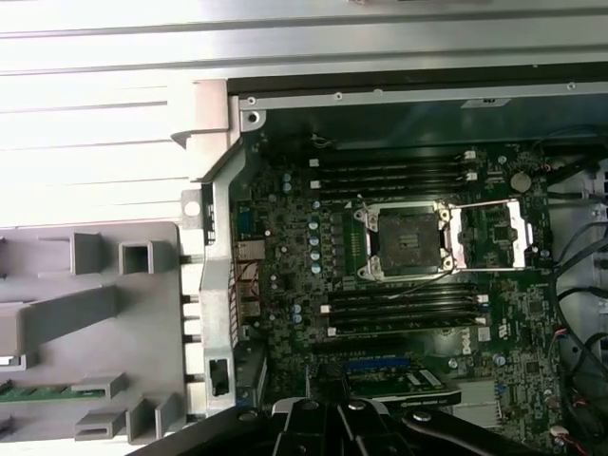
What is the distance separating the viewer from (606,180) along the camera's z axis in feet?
1.235

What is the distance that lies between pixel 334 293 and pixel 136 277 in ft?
0.645

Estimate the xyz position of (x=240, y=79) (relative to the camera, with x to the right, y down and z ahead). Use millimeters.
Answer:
(-35, -86, 212)

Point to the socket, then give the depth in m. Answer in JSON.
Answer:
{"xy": [409, 243], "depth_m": 0.362}

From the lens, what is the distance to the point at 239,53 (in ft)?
1.269

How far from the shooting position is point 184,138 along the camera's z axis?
223 mm

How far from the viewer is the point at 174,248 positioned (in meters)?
0.376

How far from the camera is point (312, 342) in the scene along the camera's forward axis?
1.177 feet

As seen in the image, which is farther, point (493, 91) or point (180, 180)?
point (180, 180)

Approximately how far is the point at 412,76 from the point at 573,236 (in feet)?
0.940

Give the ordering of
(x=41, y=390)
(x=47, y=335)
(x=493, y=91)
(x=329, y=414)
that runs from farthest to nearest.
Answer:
1. (x=41, y=390)
2. (x=47, y=335)
3. (x=493, y=91)
4. (x=329, y=414)

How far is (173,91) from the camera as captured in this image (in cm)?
21.6

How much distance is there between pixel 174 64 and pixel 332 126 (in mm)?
209

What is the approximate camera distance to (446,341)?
36.3cm

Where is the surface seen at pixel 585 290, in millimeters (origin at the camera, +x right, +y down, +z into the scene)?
(286, 59, 376)

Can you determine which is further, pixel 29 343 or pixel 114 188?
pixel 114 188

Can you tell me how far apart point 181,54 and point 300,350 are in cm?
32.1

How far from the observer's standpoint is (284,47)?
0.388 meters
